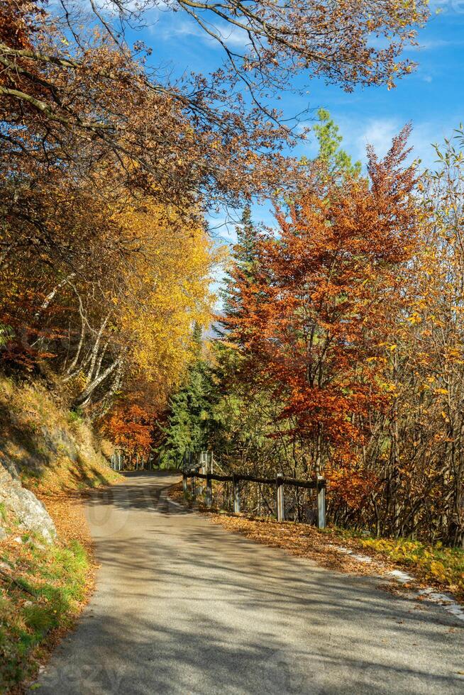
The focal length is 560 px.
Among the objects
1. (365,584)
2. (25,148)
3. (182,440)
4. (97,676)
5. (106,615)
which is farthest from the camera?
(182,440)

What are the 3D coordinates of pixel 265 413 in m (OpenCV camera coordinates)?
(1.31, 2.58, 21.59)

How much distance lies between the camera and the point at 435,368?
1121 centimetres

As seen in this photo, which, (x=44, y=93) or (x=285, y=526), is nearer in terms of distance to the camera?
(x=44, y=93)

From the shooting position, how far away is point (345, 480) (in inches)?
491

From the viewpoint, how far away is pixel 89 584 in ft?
25.3

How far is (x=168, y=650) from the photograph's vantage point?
5.21 metres

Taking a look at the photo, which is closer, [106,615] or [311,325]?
[106,615]

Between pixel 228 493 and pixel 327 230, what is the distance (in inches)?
444

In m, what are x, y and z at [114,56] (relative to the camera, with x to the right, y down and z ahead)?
(-1.51, -3.75, 7.14)

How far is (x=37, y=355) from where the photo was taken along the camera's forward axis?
66.8ft

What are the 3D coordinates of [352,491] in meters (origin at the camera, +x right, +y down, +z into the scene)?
(2.70, 3.22, 12.41)

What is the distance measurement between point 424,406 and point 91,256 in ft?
27.2

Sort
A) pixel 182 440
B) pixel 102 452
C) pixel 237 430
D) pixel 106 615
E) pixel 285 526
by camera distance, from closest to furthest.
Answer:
pixel 106 615
pixel 285 526
pixel 237 430
pixel 102 452
pixel 182 440

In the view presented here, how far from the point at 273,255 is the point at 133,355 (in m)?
9.09

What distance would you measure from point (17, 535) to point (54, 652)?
113 inches

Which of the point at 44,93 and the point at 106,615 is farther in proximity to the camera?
the point at 44,93

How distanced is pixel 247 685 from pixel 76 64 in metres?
7.44

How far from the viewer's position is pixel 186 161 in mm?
7863

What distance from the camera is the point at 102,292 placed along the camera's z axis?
9.12 meters

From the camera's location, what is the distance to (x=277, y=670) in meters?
4.71

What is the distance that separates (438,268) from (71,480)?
16.4 metres

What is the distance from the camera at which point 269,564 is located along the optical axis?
8.90 m
